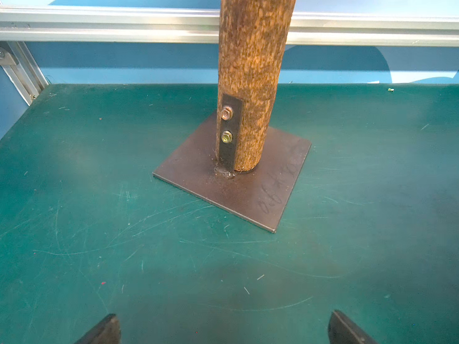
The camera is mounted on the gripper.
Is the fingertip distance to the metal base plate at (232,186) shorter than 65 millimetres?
No.
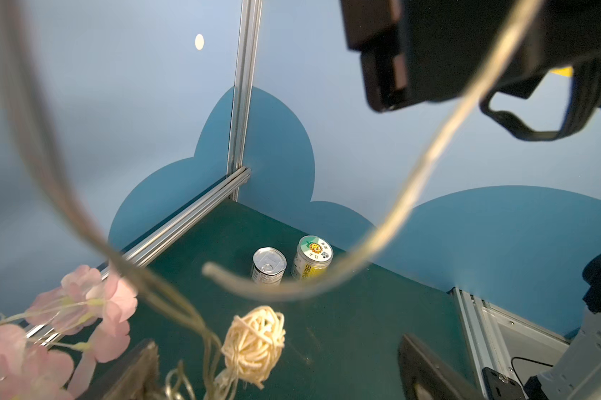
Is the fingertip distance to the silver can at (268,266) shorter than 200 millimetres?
No.
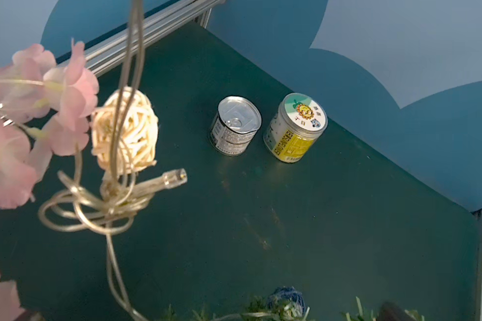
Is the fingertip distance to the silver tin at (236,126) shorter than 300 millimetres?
No.
